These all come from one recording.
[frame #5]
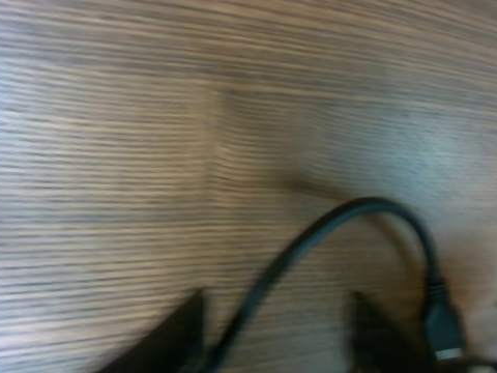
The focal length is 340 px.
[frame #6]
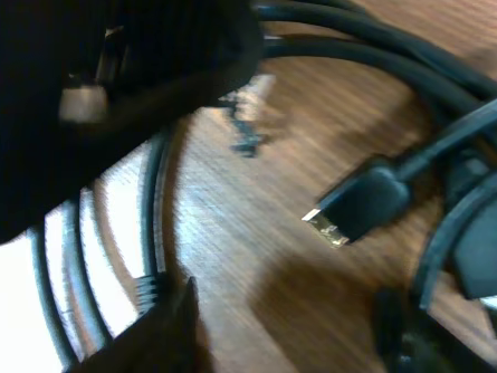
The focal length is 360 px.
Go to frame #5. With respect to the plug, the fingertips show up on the left side of the frame.
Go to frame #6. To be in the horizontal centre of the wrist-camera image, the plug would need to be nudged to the left.
